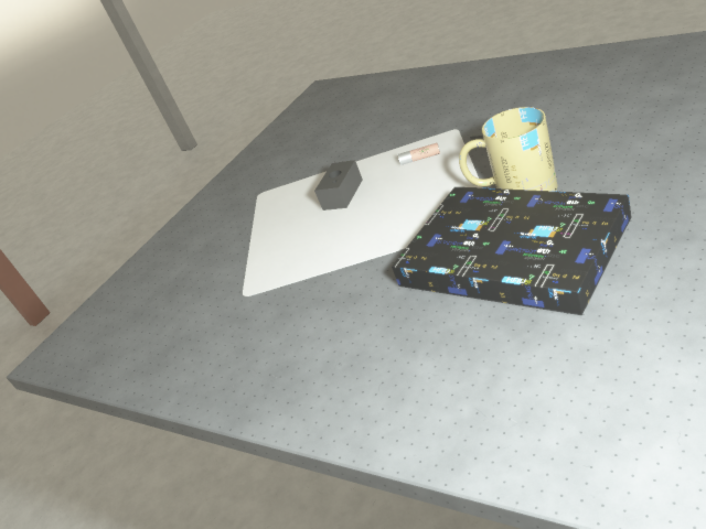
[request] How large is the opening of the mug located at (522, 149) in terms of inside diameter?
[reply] 7.6 centimeters
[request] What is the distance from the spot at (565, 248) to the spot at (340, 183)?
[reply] 39.3 centimeters
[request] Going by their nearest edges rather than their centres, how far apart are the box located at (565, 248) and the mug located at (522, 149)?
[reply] 0.6 centimeters
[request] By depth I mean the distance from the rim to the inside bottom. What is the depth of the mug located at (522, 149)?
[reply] 9.4 centimeters
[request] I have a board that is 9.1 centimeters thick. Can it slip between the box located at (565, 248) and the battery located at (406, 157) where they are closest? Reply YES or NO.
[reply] YES
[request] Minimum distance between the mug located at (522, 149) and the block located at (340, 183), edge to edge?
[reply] 19.7 centimeters
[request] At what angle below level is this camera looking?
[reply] 34 deg
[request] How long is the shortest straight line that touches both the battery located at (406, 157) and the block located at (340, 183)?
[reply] 6.4 centimeters
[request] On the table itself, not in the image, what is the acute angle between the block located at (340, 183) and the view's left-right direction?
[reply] 70 deg
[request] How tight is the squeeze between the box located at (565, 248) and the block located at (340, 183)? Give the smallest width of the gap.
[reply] 18.5 centimeters
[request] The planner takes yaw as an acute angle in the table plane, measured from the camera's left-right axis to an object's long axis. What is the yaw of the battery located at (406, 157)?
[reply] 1 deg
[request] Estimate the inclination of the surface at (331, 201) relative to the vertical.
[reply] 0 deg
